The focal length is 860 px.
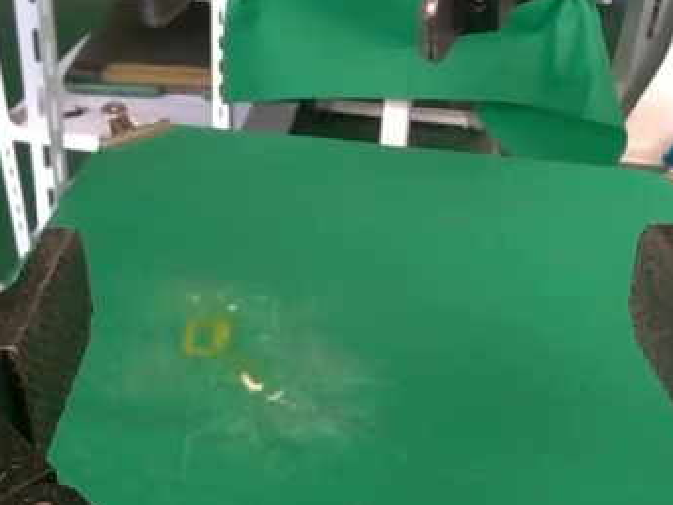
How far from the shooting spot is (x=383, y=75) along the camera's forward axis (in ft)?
4.538

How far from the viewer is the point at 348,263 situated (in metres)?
0.681

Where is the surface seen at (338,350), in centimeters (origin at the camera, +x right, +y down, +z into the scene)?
(0.0, 6.7, 60.3)

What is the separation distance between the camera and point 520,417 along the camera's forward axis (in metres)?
0.570

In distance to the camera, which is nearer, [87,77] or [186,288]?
[186,288]

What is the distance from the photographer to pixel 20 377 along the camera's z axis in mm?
120

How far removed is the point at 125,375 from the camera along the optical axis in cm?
56.5

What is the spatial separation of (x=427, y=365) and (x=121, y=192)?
309 millimetres

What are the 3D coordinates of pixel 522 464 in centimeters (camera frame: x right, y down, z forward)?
(11.2, 12.9, 53.9)

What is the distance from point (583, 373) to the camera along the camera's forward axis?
607mm

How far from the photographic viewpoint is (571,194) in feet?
2.606

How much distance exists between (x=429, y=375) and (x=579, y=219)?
0.831 ft

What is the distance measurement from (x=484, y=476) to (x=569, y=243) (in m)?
0.270

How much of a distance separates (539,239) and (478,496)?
27.7 cm

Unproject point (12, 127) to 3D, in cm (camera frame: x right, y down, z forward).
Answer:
(-65.2, -25.2, 168.4)

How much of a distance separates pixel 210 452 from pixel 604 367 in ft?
0.922

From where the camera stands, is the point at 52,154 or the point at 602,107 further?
the point at 602,107

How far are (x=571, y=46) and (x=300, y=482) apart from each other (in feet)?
3.274

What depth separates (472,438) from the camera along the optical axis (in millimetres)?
552

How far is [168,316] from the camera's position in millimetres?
615
